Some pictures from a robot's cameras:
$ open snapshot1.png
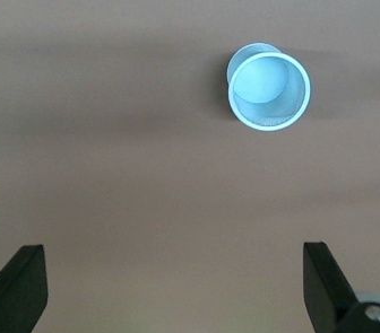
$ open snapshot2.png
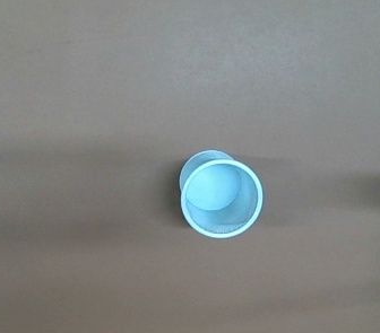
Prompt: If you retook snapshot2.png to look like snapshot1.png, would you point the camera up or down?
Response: down

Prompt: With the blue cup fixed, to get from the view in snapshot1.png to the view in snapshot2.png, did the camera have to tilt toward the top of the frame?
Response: yes

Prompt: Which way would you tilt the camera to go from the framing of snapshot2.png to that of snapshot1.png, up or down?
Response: down

